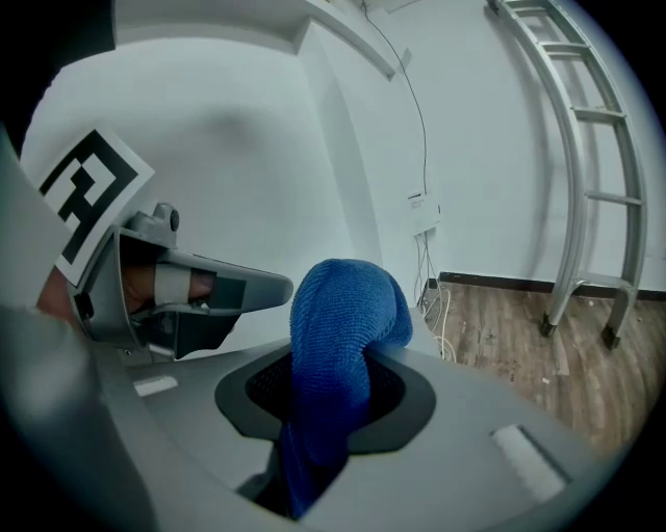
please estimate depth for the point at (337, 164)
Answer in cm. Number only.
43.2

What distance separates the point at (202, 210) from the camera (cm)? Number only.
24.3

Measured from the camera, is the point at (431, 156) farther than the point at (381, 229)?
yes

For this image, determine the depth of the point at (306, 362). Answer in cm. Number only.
7.4

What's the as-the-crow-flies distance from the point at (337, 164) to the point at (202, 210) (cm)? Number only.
38.0

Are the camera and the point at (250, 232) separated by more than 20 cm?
yes

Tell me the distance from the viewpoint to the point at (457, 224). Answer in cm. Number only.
86.1

